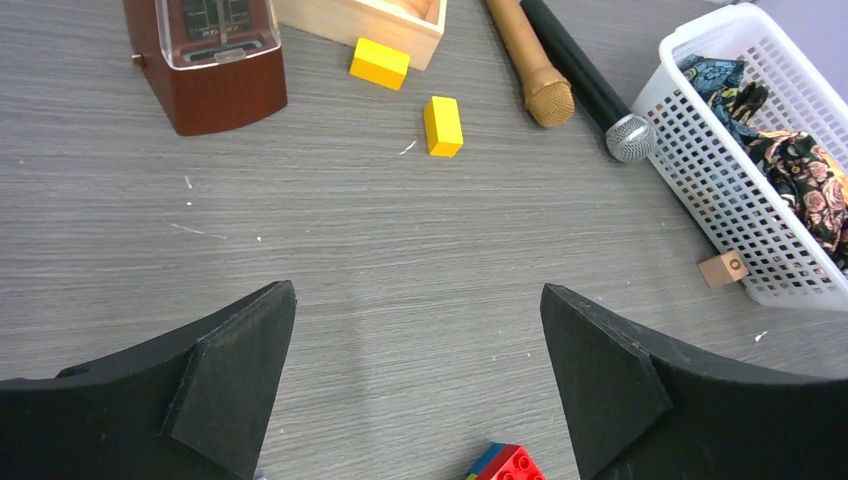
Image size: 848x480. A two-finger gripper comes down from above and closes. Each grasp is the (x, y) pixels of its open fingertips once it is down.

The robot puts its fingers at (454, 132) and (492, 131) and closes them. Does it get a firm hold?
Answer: No

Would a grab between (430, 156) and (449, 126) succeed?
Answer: No

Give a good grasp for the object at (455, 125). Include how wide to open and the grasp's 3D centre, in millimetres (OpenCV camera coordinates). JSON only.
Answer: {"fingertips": [[408, 117], [468, 146]], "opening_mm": 64, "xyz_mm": [14, -105, 416]}

